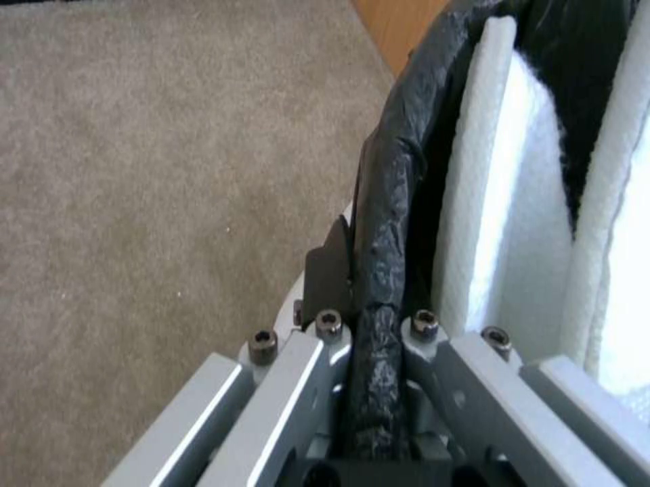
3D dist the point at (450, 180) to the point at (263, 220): 41.2cm.
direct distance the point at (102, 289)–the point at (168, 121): 22.5cm.
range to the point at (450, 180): 12.8cm.
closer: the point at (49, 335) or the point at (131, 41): The point at (49, 335).
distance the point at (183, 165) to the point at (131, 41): 21.4cm.
